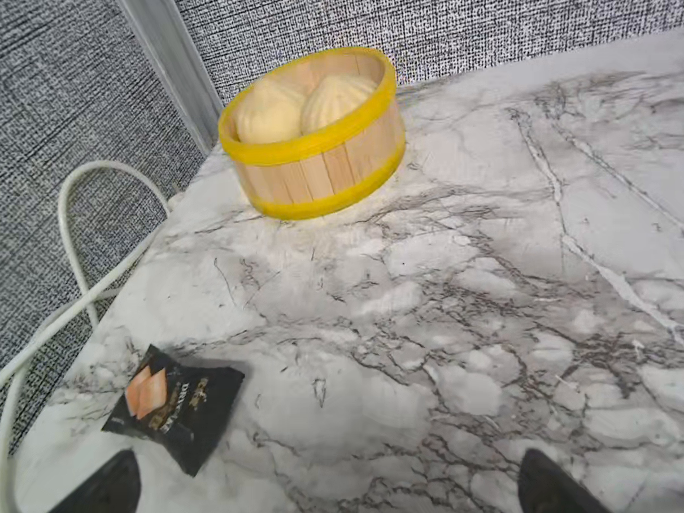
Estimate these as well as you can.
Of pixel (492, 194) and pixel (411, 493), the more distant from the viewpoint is pixel (492, 194).
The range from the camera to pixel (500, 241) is 0.243 m.
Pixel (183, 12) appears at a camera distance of 0.445 m.
